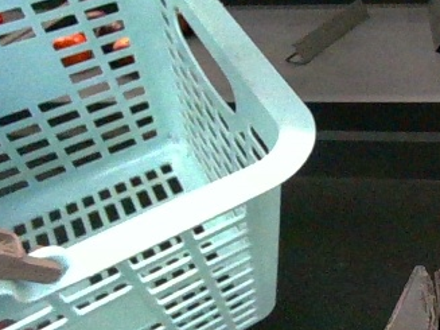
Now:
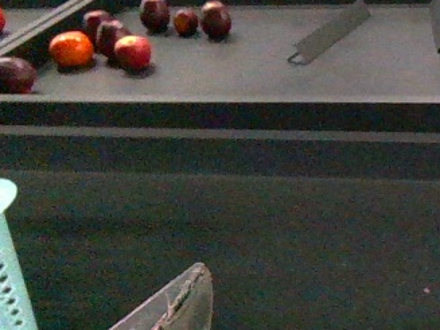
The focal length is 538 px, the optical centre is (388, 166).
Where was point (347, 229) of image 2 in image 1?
[346, 228]
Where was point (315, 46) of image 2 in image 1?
[314, 46]
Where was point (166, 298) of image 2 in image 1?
on the gripper
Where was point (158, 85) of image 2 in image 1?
hidden
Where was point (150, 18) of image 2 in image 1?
hidden
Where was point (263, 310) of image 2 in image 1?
hidden
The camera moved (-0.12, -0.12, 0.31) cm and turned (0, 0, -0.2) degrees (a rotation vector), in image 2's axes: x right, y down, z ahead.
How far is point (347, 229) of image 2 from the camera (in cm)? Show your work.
Same point in image 1: (346, 228)
Lens distortion: small
Corrected for the turn = (346, 228) rotated by (0, 0, 0.2) degrees = (346, 228)
Parallax in x = 346 - 347 = -1 px, too small to triangulate
Depth ≈ 72.2 cm
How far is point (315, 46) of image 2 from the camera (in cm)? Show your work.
Same point in image 1: (314, 46)
Lens distortion: small
Corrected for the turn = (314, 46) rotated by (0, 0, 0.2) degrees = (314, 46)
Parallax in x = 314 - 315 = -1 px, too small to triangulate
Depth ≈ 124.0 cm
